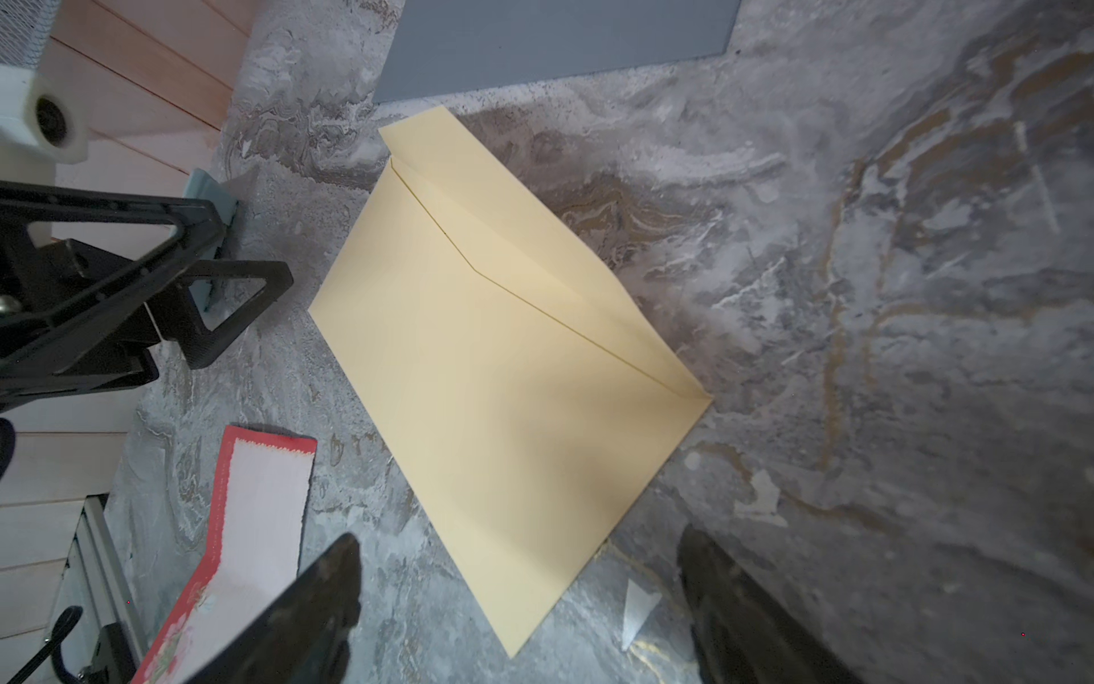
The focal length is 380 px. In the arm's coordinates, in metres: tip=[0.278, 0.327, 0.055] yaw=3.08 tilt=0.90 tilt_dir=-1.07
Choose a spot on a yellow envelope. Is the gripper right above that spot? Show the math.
Yellow envelope: pixel (533, 402)
Going straight down, the gripper lands at: (598, 527)
Error right in the picture ≈ -0.026 m
Error up in the picture ≈ 0.041 m
Picture right, in the arm's axes = (cos(yaw), sin(yaw)) = (cos(3.08), sin(3.08)) = (-0.998, 0.062)
Picture up, in the arm's axes = (-sin(yaw), cos(yaw)) = (-0.062, -0.998)
Move = error right * picture right + error up * picture up = -0.026 * (-0.998, 0.062) + 0.041 * (-0.062, -0.998) = (0.023, -0.043) m
Target = tip + move = (0.278, 0.327) + (0.023, -0.043) = (0.301, 0.284) m
Distance to move = sqrt(0.023^2 + (-0.043)^2) = 0.049 m
Lined up (within 0.02 m)? 0.049 >= 0.02, so no
